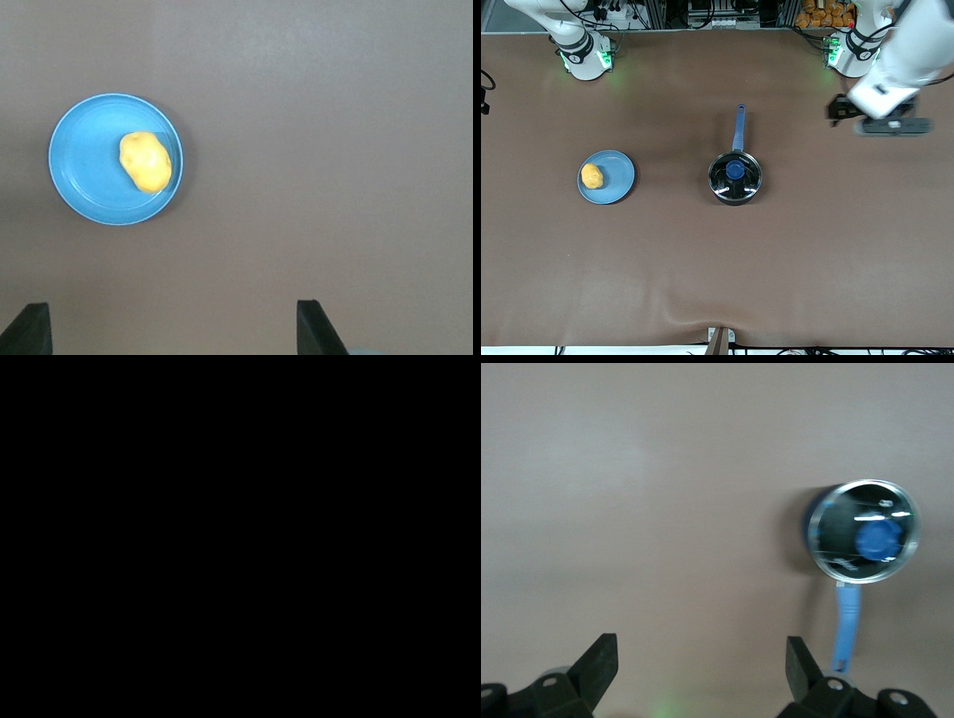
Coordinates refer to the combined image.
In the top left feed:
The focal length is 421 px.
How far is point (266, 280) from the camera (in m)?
0.680
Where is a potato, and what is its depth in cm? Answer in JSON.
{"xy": [146, 160], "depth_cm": 59.0}
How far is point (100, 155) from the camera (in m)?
0.636
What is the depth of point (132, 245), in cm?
66.9
